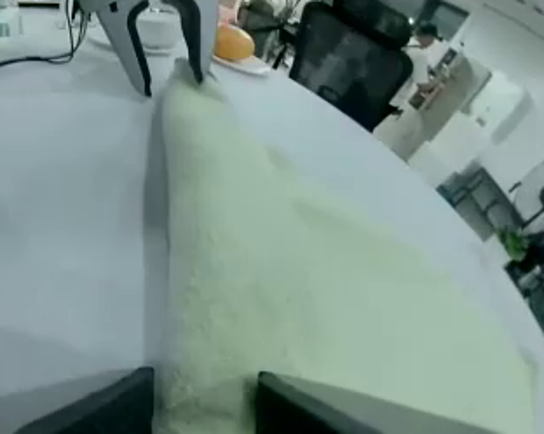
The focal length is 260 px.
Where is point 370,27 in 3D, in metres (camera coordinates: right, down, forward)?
(0.432, -0.768, 0.984)

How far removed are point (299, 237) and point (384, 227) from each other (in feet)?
0.59

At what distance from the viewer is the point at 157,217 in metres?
0.16

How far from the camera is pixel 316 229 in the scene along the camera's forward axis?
0.17 metres

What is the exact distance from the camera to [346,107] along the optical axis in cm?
112.2

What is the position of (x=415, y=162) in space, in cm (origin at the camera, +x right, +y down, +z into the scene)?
(166.7, -63.2, 301.4)

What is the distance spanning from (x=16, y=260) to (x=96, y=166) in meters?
0.09

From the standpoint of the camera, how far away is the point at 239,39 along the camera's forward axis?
0.44m

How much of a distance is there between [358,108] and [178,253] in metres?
1.18

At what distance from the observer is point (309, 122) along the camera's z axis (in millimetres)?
414

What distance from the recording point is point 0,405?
5.2cm

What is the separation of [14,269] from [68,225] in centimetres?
4.0

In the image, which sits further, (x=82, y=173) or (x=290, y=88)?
(x=290, y=88)

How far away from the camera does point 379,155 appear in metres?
0.48

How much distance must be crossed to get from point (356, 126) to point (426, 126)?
3.03 metres

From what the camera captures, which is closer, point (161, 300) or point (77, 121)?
point (161, 300)

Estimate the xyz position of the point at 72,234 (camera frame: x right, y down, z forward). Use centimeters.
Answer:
(-11.0, 0.8, 11.9)

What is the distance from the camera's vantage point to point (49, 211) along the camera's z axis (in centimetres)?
12.0

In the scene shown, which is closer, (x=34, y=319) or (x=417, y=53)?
(x=34, y=319)

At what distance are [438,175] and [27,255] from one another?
334.6cm

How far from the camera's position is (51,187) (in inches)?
5.15

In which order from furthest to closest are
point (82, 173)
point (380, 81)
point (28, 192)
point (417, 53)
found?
point (417, 53), point (380, 81), point (82, 173), point (28, 192)

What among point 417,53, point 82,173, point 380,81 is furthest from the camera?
point 417,53
